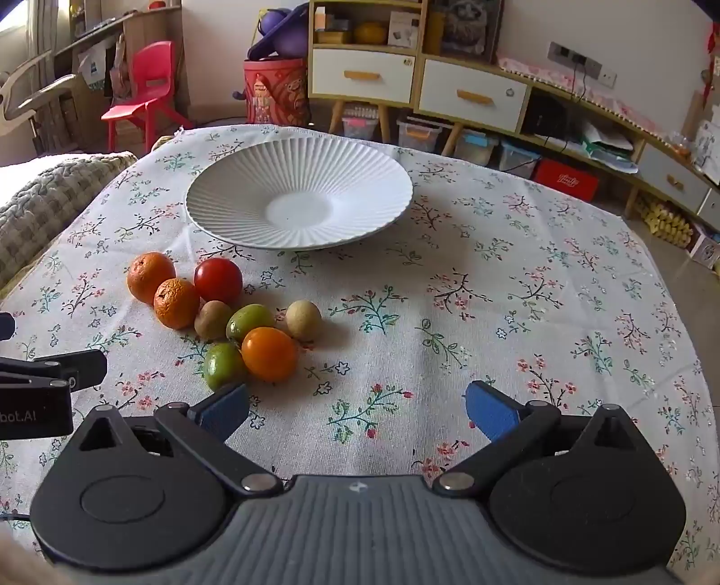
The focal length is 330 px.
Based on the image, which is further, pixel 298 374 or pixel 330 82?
pixel 330 82

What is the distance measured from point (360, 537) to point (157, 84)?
5.475ft

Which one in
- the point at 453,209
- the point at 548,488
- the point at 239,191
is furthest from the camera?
the point at 453,209

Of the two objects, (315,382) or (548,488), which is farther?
(315,382)

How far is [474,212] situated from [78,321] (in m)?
0.413

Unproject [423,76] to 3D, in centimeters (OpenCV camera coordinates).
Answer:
(22.1, -77.0, 91.8)

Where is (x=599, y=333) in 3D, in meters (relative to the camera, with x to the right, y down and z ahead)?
(0.223, 0.025, 0.249)

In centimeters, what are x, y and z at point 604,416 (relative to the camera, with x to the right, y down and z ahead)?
(6.8, 3.0, 7.0)

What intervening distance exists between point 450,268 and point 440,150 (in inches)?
42.61

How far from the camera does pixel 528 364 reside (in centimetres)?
22.3

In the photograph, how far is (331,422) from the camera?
0.611ft

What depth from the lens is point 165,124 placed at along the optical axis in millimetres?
1266

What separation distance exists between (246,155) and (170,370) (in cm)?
24.9

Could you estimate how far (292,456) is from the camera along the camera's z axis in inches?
6.72

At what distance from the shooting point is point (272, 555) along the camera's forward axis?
0.037 m

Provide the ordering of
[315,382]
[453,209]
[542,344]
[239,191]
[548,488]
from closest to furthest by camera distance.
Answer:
1. [548,488]
2. [315,382]
3. [542,344]
4. [239,191]
5. [453,209]

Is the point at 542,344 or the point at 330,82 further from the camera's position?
the point at 330,82

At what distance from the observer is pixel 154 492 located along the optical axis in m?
0.045

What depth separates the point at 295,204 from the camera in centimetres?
32.1

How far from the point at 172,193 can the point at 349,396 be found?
318 millimetres

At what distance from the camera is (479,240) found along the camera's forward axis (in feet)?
1.044

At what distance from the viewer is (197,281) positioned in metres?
0.219

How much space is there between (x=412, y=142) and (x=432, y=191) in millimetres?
934
